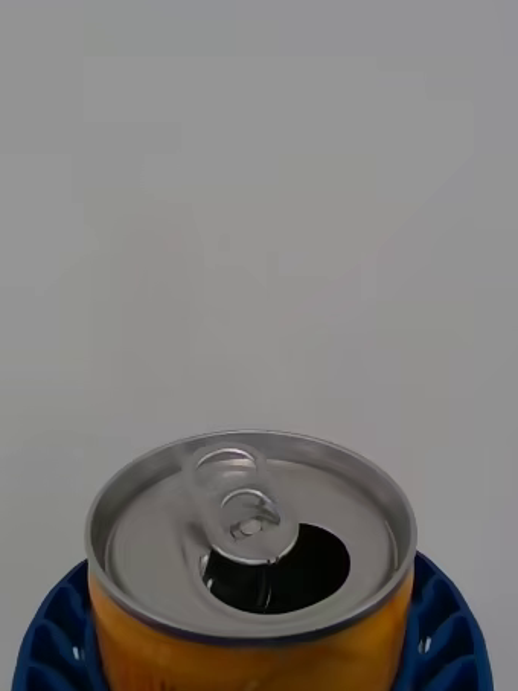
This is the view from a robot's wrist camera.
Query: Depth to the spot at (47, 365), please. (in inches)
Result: 10.3 inches
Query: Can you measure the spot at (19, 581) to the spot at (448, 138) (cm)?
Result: 30.0 centimetres
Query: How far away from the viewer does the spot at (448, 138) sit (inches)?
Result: 10.6 inches
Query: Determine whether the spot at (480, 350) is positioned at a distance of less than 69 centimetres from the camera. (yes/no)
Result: yes
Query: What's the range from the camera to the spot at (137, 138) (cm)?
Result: 24.5 centimetres
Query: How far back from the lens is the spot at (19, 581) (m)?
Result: 0.302 metres
